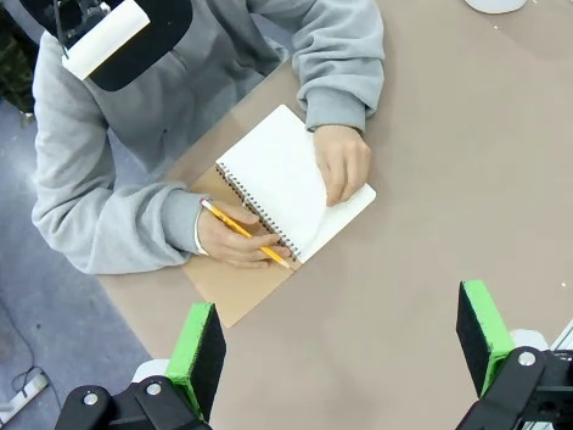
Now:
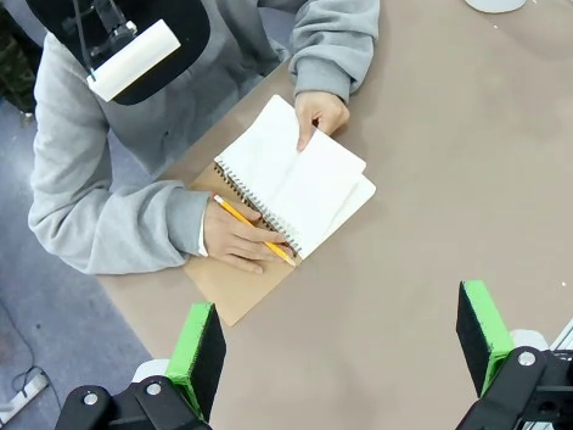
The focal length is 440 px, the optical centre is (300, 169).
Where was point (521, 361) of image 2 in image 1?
on the gripper
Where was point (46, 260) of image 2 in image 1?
[46, 260]
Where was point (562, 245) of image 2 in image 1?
[562, 246]
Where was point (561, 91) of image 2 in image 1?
[561, 92]
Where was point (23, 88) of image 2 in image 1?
[23, 88]
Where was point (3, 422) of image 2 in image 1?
[3, 422]
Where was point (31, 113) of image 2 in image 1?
[30, 113]
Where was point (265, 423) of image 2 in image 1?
[265, 424]
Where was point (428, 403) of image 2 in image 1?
[428, 404]
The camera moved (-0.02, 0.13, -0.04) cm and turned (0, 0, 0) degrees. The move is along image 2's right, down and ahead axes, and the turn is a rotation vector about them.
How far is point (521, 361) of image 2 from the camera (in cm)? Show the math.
Match in image 1: it moves with the camera, so can't triangulate
Depth ≈ 8.8 cm
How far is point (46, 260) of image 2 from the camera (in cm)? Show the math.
Match in image 1: (46, 260)
Lens distortion: too large to triangulate
Depth ≈ 165.3 cm
